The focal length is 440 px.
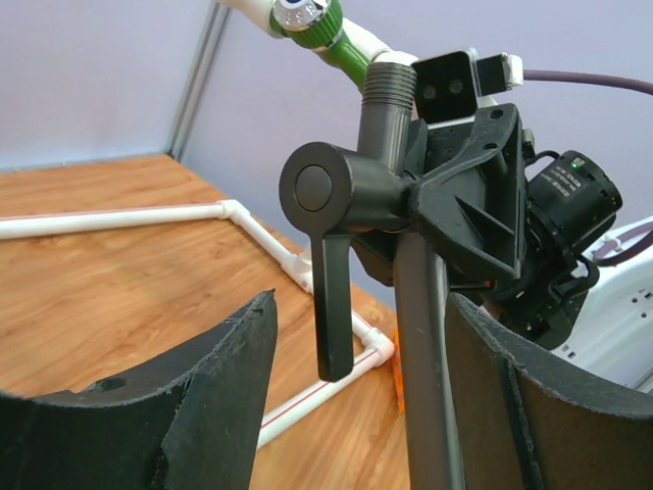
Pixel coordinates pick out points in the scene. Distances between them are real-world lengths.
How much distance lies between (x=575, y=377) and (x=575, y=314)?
299 mm

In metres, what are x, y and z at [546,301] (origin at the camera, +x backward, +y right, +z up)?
(-0.314, 0.164, -0.042)

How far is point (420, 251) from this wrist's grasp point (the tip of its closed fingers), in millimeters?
48

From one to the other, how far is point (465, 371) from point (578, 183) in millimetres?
238

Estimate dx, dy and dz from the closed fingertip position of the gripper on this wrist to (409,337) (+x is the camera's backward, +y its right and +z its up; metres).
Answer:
(-0.034, 0.024, -0.020)

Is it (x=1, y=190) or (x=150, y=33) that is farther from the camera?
(x=150, y=33)

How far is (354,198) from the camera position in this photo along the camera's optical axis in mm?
144

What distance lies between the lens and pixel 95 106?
0.77 m

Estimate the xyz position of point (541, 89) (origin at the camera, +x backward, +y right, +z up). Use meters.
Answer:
(-0.668, 0.339, 0.246)

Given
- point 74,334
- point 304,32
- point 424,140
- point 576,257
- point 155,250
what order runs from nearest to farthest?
point 424,140, point 304,32, point 576,257, point 74,334, point 155,250

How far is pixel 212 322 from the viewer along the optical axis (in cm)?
59.7

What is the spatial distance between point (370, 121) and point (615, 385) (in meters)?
0.13

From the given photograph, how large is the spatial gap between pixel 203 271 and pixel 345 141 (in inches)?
14.13

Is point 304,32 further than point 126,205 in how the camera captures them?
No

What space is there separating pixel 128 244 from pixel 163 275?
7.3 cm

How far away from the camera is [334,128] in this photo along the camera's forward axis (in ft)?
2.75

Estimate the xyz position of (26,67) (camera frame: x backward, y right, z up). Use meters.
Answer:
(-0.637, -0.410, 0.243)

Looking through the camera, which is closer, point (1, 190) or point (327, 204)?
point (327, 204)

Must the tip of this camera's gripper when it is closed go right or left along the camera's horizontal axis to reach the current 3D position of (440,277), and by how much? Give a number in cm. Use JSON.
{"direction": "right", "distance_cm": 3.7}

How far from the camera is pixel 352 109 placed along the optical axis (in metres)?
0.81

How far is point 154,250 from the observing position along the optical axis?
0.67 metres

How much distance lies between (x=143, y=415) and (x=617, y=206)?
0.33 metres

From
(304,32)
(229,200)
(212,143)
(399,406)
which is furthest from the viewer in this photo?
(212,143)

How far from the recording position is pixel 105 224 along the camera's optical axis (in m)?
0.65

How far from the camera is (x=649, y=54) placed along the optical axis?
1.951 ft

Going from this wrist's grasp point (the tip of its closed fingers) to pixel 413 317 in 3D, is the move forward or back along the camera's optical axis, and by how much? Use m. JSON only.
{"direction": "forward", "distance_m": 0.034}

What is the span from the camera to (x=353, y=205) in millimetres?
145
